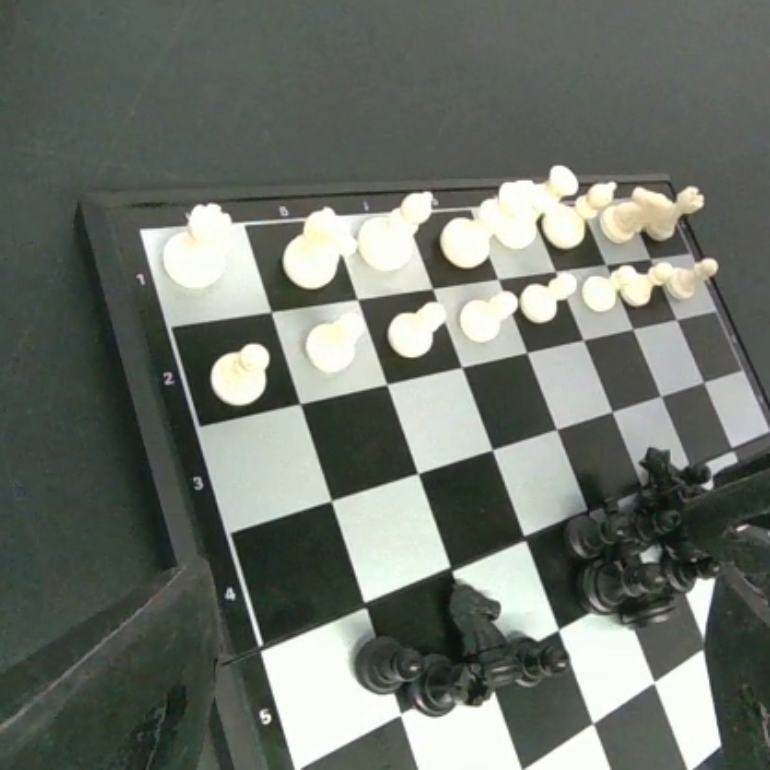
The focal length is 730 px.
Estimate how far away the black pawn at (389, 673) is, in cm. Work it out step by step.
Real size ≈ 1.5 cm
Opposite edges: (389, 638), (389, 693)
Size in the image = 693 - 638 = 55 px
Distance = focal length * real size / size in the image = 730 * 1.5 / 55 = 19.9 cm
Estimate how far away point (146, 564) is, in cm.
20.1
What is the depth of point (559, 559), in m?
0.253
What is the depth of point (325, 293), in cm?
24.4
